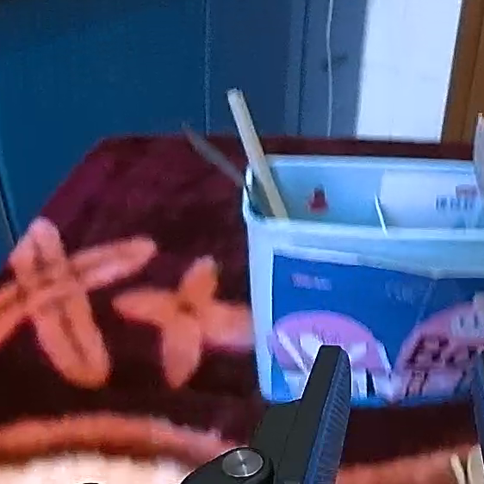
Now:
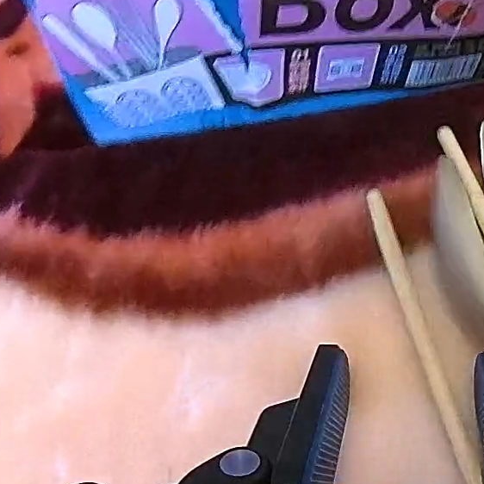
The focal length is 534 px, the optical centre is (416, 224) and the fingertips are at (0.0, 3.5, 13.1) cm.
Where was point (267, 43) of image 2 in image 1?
[405, 370]
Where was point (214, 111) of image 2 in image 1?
[359, 397]
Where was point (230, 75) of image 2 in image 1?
[378, 382]
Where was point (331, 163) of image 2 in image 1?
[432, 436]
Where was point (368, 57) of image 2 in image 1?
[455, 378]
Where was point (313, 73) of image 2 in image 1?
[424, 385]
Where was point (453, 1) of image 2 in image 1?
out of view
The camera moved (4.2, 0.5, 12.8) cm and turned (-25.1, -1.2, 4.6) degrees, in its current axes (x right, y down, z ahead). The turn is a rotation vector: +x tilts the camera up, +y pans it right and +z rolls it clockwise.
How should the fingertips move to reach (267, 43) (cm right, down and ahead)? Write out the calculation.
Same point in image 1: (405, 370)
Lens distortion: large, but it mostly cancels out here
Corrected for the turn = (405, 370) rotated by (25.1, 1.2, -4.6) degrees = (419, 132)
Shift in x = 419 − 267 = 152 px
Pixels from centre = 419 − 416 = 3 px
Depth = (focal length × move right − pixels from centre × move ahead) ÷ shift = (534 × 4.2 − 3 × 12.8) ÷ 152 = (2242.8 − 38.4) ÷ 152 = 2204.4 ÷ 152 = 14.5 cm
Right of the camera ≈ -4.4 cm
Down from the camera ≈ -5.3 cm
Offset = (right, down, depth) − fingertips = (-4.4, -5.3, 14.5) − (0.0, 3.5, 13.1) = (-4.4, -8.8, 1.4) cm
Between the fingers? no
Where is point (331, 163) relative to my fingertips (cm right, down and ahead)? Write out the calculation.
Same point in image 1: (432, 436)
Lens distortion: large, but it mostly cancels out here
Corrected for the turn = (432, 436) rotated by (25.1, 1.2, -4.6) degrees = (449, 190)
Shift in x = 449 − 331 = 118 px
Pixels from centre = 449 − 416 = 33 px
Depth = (focal length × move right − pixels from centre × move ahead) ÷ shift = (534 × 4.2 − 33 × 12.8) ÷ 118 = (2242.8 − 422.4) ÷ 118 = 1820.4 ÷ 118 = 15.4 cm
Right of the camera = (x − centre x) × depth ÷ focal length = (331 − 416) × 15.4 ÷ 534 = -2.5 cm
Down from the camera = (y − centre y) × depth ÷ focal length = (163 − 224) × 15.4 ÷ 534 = -1.8 cm
Offset = (right, down, depth) − fingertips = (-2.5, -1.8, 15.4) − (0.0, 3.5, 13.1) = (-2.5, -5.3, 2.3) cm
Between the fingers? no
